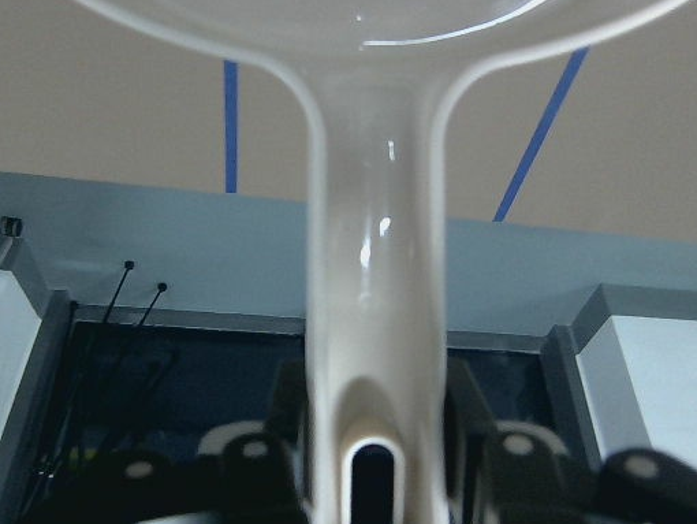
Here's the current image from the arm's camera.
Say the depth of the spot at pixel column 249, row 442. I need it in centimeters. I'd say 10.7 cm.
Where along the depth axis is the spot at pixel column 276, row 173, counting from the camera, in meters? About 0.474 m from the camera.
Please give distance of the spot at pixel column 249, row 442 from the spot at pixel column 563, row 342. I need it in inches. About 74.0 in.
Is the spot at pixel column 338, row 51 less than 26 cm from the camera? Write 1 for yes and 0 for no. 1
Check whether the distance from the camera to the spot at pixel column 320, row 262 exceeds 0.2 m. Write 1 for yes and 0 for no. 0
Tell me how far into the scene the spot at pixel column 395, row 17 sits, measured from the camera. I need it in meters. It's about 0.229 m away.
